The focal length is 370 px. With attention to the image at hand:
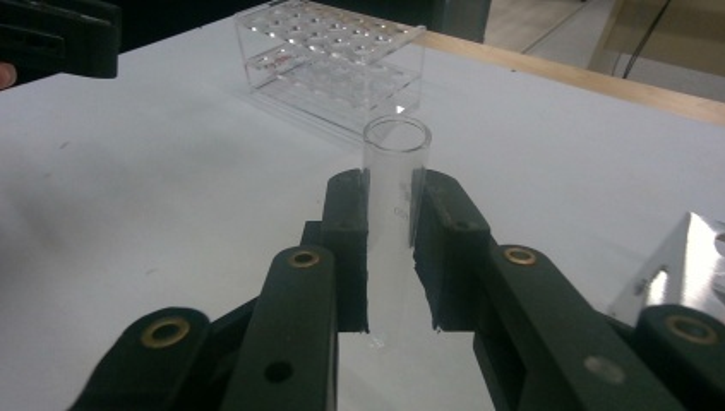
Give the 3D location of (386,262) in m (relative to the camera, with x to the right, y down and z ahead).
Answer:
(0.006, 0.015, 0.095)

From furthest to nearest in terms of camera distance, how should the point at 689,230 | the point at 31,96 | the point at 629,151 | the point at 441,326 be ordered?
the point at 31,96 > the point at 629,151 > the point at 689,230 > the point at 441,326

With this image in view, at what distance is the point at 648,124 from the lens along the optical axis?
330mm

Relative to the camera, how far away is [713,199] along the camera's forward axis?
261 millimetres

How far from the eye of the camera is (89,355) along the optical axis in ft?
0.608

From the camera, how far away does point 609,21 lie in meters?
1.278

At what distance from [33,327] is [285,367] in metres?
0.224

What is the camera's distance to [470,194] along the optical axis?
26.8 centimetres

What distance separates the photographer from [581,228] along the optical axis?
0.797 feet

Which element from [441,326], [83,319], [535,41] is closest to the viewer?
[441,326]

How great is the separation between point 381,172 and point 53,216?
0.277 m

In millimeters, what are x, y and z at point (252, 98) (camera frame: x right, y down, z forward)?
(-110, -107, 372)

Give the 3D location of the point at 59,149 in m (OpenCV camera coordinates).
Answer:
(-0.254, -0.047, 0.310)

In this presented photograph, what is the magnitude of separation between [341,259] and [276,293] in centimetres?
1.9

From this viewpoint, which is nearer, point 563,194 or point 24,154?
point 563,194

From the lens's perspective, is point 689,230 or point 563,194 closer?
point 689,230

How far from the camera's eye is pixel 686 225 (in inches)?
5.90

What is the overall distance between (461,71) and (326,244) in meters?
0.386

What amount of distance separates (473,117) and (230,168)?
0.218m

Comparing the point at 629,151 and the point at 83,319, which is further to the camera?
the point at 629,151

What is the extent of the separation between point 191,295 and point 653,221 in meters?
0.297

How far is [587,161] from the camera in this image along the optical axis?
0.963ft

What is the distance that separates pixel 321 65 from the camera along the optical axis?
30.8 centimetres
